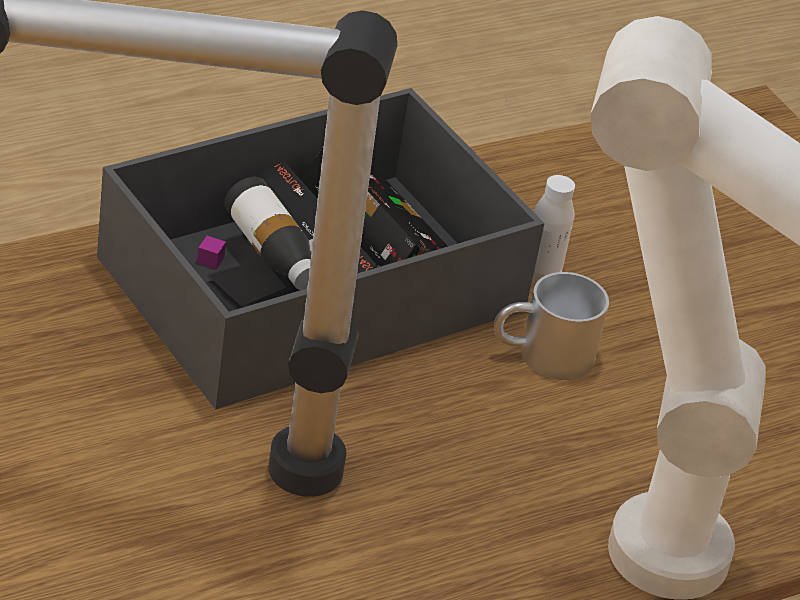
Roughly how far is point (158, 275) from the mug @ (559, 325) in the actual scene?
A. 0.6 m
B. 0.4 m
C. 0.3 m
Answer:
B.
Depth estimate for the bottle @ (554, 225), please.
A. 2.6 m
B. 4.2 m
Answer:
A.
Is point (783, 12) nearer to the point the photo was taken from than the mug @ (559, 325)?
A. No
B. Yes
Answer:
A.
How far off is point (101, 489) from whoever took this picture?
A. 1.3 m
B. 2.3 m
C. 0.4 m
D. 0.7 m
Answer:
B.
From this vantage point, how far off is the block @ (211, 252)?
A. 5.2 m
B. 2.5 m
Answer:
B.
